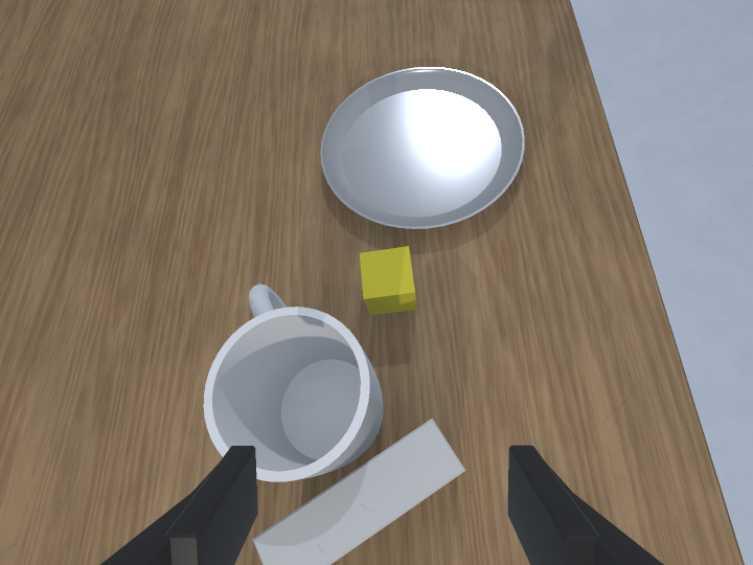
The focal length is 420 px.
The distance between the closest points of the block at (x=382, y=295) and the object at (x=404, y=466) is 7 centimetres.
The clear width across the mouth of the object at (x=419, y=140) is 14 centimetres.
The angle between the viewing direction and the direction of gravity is 24 deg.
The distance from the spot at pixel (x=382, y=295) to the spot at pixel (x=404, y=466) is 10 centimetres.
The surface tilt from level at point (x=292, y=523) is 0 deg.
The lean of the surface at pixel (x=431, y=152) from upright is 90 deg.
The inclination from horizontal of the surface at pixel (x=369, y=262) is 0 deg.
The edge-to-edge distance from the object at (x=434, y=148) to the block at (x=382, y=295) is 2 centimetres.
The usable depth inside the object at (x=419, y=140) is 1 centimetre.
